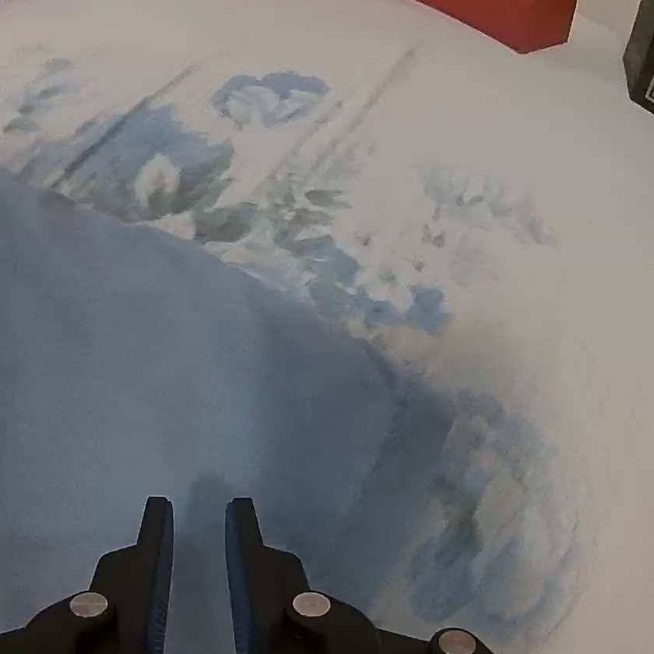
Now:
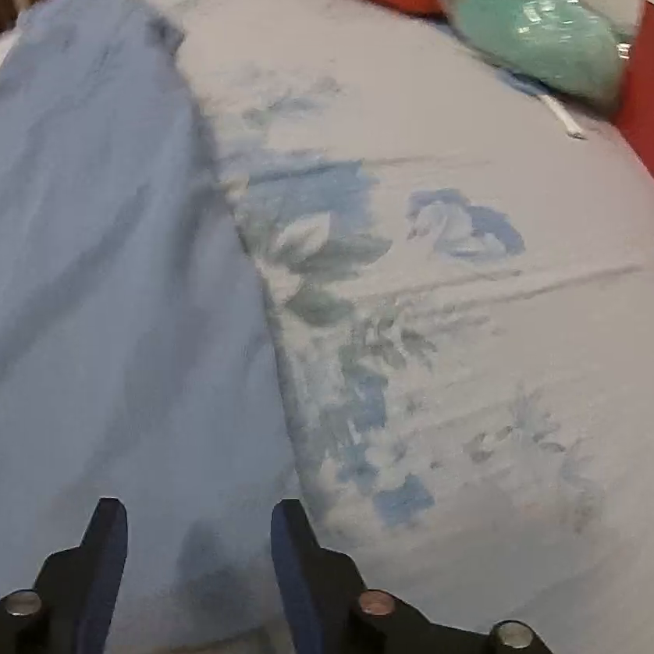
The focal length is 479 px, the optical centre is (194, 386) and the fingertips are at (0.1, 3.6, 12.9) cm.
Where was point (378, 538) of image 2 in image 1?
[434, 344]
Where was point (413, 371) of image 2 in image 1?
[341, 216]
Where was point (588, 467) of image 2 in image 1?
[506, 196]
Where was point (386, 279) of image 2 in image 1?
[255, 168]
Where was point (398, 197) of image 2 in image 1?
[201, 107]
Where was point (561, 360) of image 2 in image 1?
[425, 142]
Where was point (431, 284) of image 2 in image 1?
[290, 150]
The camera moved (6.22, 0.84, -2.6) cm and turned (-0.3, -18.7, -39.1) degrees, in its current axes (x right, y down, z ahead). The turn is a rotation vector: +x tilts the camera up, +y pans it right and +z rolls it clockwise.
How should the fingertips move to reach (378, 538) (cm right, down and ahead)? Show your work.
Match in image 1: (434, 344)
Lens distortion: large, but it has little effect on this depth
Without the rotation = (434, 344) rotated by (0.3, 18.7, 39.1) degrees = (627, 594)
Disparity in x = 627 - 378 = 249 px
Pixels from centre = 627 - 194 = 433 px
Depth = (focal length * move right - pixels from centre * move ahead) / disparity = (479 * 6.22 - 433 * (-2.6)) / 249 = (2979.38 - (-1125.8)) / 249 = 4105.18 / 249 = 16.5 cm
Right of the camera ≈ 7.0 cm
Down from the camera ≈ 5.7 cm
From the fingertips = (right, down, depth) - fingertips = (7.0, 5.7, 16.5) - (0.1, 3.6, 12.9) = (6.9, 2.1, 3.6) cm
Between the fingers? no
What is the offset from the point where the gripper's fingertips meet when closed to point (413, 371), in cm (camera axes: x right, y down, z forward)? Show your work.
Match in image 1: (341, 216)
Lens distortion: large, but it has little effect on this depth
Without the rotation = (341, 216) rotated by (0.3, 18.7, 39.1) degrees = (627, 395)
Disparity in x = 627 - 413 = 214 px
Pixels from centre = 627 - 194 = 433 px
Depth = (focal length * move right - pixels from centre * move ahead) / disparity = (479 * 6.22 - 433 * (-2.6)) / 214 = (2979.38 - (-1125.8)) / 214 = 4105.18 / 214 = 19.2 cm
Right of the camera ≈ 9.5 cm
Down from the camera ≈ -0.7 cm
From the fingertips = (right, down, depth) - fingertips = (9.5, -0.7, 19.2) - (0.1, 3.6, 12.9) = (9.4, -4.3, 6.3) cm
Between the fingers? no
